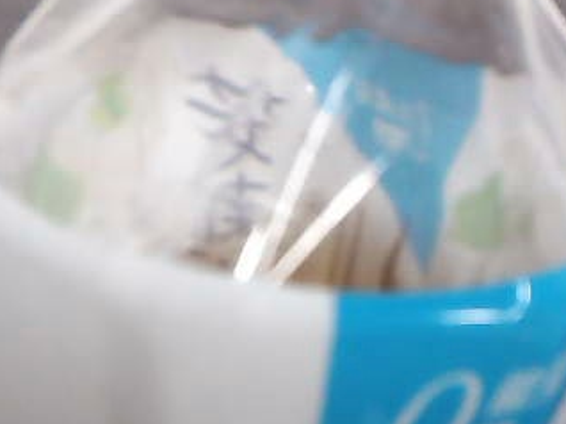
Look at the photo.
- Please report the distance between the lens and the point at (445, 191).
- 258 mm
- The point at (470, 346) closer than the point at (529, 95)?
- yes
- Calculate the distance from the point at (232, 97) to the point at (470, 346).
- 145 mm
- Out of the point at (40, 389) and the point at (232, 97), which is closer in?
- the point at (40, 389)
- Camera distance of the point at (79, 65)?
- 301 mm
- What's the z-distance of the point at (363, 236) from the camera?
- 228 mm
